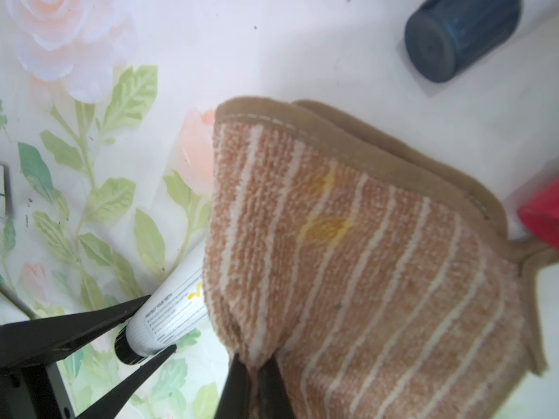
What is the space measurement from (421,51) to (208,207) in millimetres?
129

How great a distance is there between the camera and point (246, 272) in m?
0.082

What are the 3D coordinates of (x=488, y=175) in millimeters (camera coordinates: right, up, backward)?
(93, 14, -117)

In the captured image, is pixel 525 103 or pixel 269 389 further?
pixel 525 103

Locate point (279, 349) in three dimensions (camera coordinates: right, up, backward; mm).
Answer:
(-1, -48, -86)

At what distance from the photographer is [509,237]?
0.383 ft

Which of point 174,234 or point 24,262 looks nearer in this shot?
point 174,234

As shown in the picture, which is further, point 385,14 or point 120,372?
point 120,372

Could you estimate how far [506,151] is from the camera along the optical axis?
0.115 m

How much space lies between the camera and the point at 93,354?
20.6 cm

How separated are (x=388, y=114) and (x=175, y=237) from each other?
14.7 centimetres

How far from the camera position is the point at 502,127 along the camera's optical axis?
4.47 inches

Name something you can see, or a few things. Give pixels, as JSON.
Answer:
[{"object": "striped orange washcloth", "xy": [358, 271]}]

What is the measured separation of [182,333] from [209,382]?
59 mm

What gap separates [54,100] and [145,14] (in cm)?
9.6

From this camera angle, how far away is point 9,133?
175mm

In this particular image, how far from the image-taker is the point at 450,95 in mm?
115

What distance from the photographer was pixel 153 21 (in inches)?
5.33
